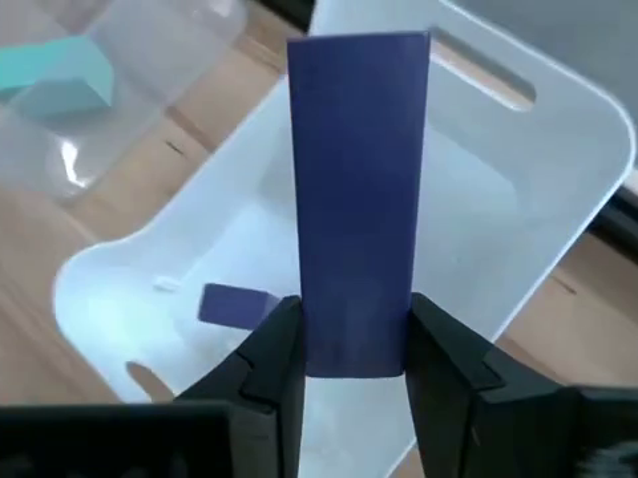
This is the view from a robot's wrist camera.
Query: Which side of the teal cube at (x=53, y=77) is the inner side, facing the purple block at (x=358, y=73), in the image, left or right?
Result: Right.
Query: Want the teal cube at (x=53, y=77) farther from the image centre? Push it from which side, right or left?
Result: Right.
